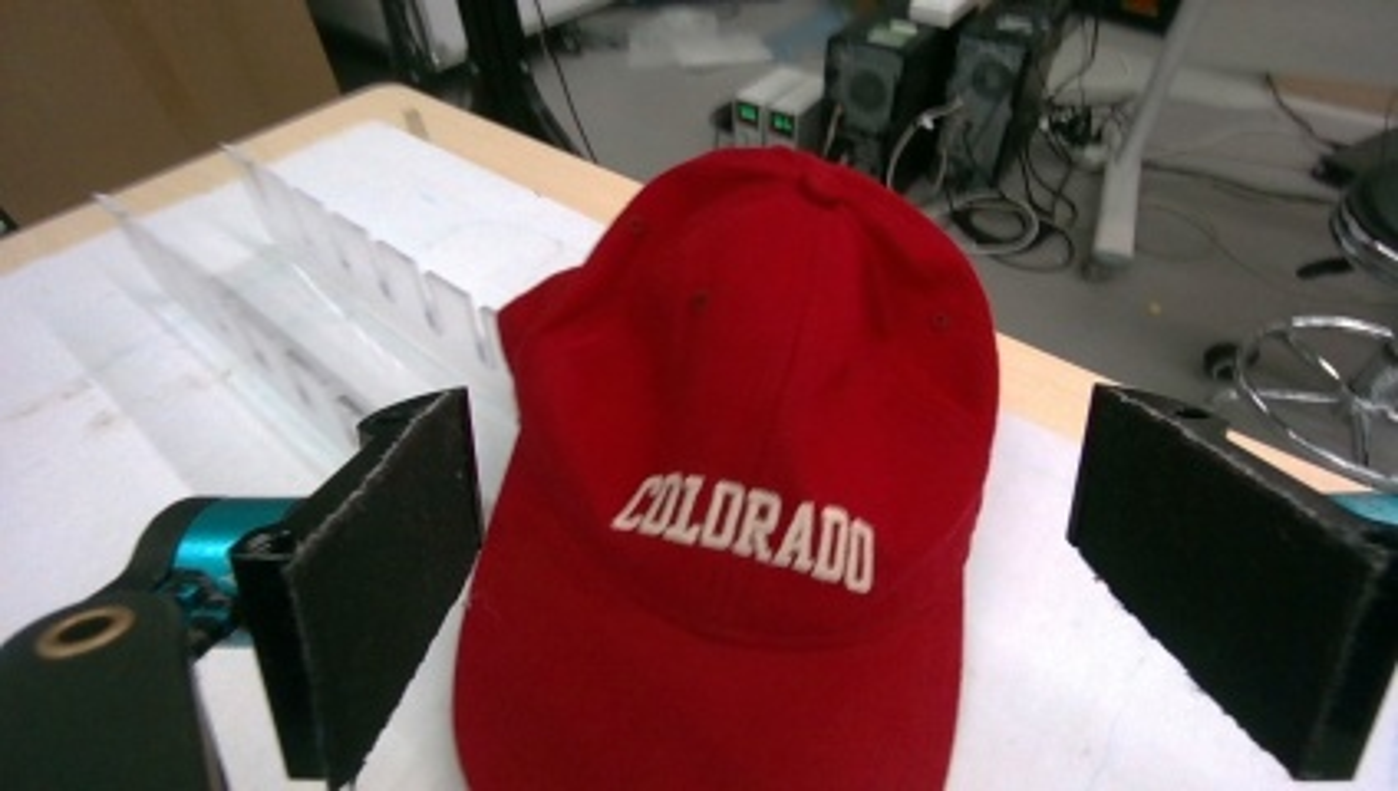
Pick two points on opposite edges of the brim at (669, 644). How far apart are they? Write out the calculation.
True span ≈ 16.6 cm
Opposite edges: (463, 644), (961, 644)
Apparent span = 961 - 463 = 498 px
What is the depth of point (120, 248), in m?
0.44
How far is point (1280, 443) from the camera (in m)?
1.12
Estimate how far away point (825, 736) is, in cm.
21.1
